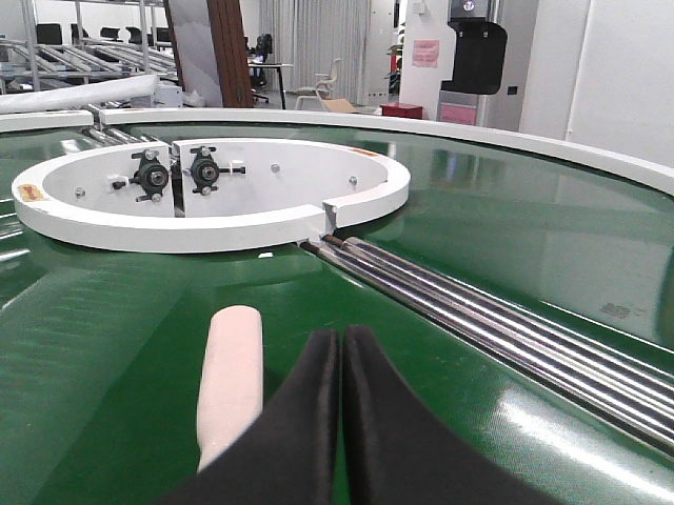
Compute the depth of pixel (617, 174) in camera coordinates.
Somewhere near 44.8 in.
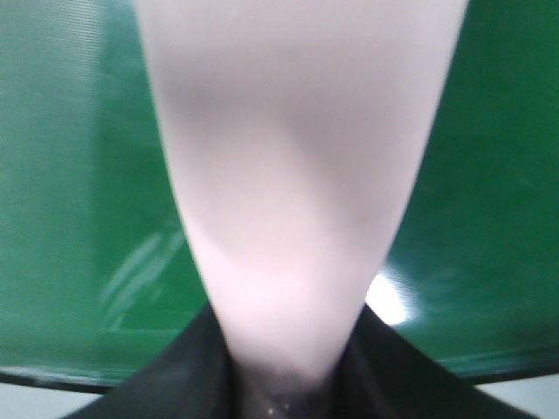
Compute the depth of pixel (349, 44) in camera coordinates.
Somewhere near 3.0 in.
